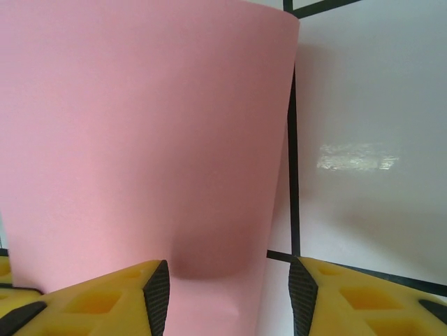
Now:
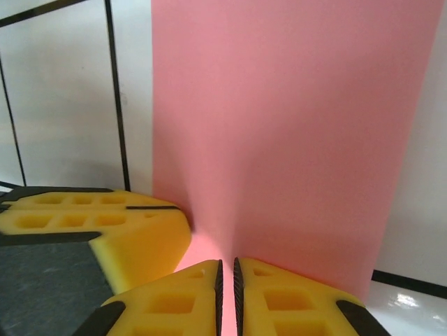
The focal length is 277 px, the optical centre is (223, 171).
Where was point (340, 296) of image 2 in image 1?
on the gripper
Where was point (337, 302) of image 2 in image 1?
on the gripper
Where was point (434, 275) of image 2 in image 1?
[350, 259]
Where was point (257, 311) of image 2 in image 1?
on the gripper
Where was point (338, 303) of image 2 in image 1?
on the gripper
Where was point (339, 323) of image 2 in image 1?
on the gripper
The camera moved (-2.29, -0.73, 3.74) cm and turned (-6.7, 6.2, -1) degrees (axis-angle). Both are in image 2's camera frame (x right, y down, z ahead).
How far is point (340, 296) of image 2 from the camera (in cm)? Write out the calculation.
Same point in image 1: it moves with the camera, so can't triangulate
Estimated depth ~ 6.6 cm
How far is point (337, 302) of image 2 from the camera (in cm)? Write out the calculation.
Same point in image 1: it moves with the camera, so can't triangulate
Estimated depth ~ 6.3 cm
